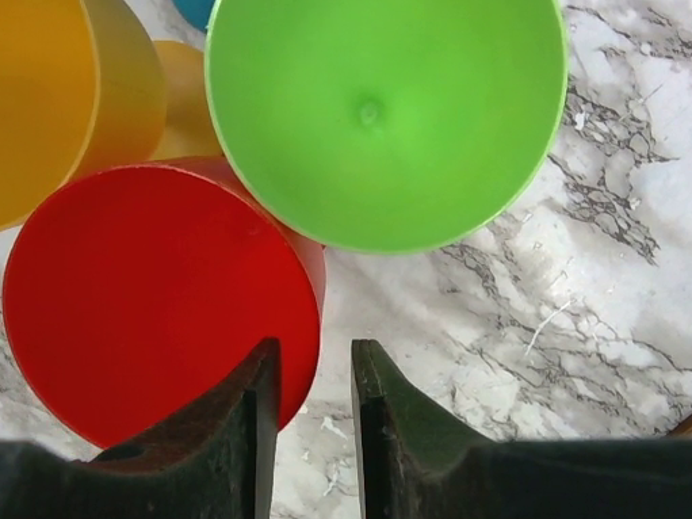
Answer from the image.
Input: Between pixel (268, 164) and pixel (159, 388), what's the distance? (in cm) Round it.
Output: Approximately 8 centimeters
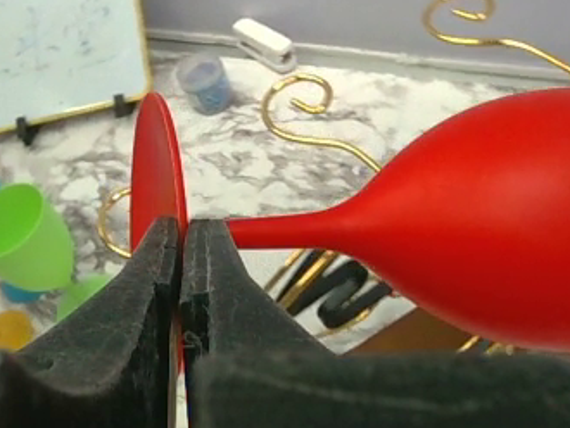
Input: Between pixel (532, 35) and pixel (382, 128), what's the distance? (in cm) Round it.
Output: Approximately 19 centimeters
